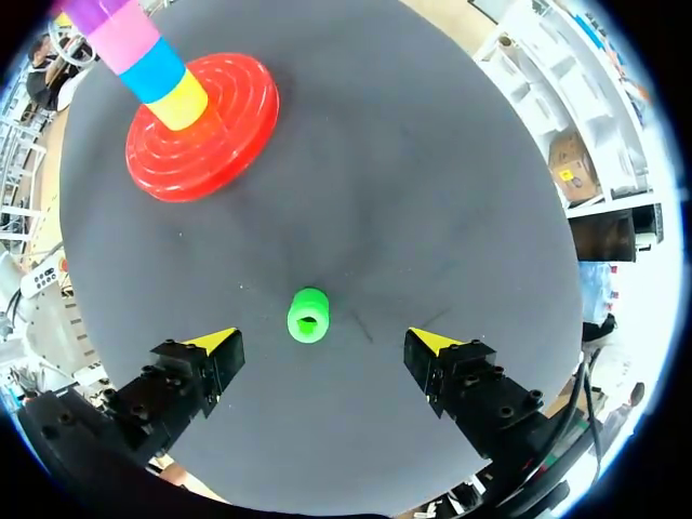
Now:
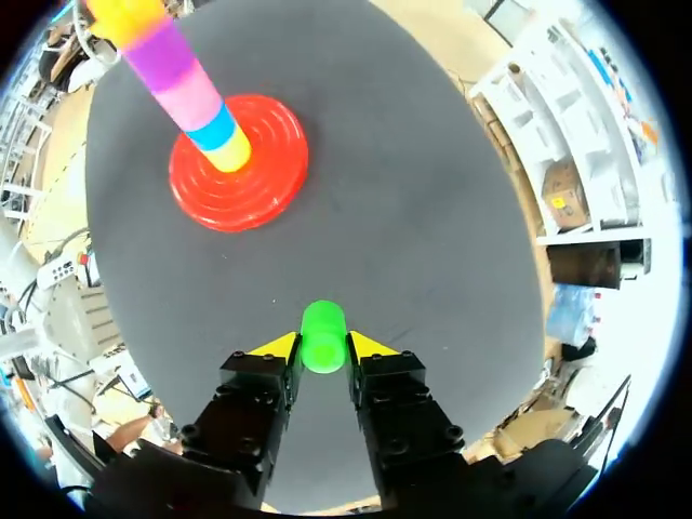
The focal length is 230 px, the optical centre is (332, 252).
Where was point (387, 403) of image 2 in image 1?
on the gripper
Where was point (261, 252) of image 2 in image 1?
[223, 223]
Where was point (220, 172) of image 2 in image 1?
[172, 131]
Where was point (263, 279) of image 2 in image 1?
[227, 258]
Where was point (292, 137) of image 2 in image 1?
[257, 82]
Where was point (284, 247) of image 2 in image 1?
[252, 212]
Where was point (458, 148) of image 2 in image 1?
[462, 92]
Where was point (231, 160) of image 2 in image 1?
[183, 113]
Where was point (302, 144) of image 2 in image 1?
[269, 90]
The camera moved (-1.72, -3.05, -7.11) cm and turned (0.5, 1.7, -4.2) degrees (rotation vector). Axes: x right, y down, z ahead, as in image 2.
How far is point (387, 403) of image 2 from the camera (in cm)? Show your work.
Match in image 1: it moves with the camera, so can't triangulate
Depth ≈ 6.5 cm
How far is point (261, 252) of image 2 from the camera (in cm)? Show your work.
Match in image 1: (223, 223)
Lens distortion: too large to triangulate
Depth ≈ 24.7 cm
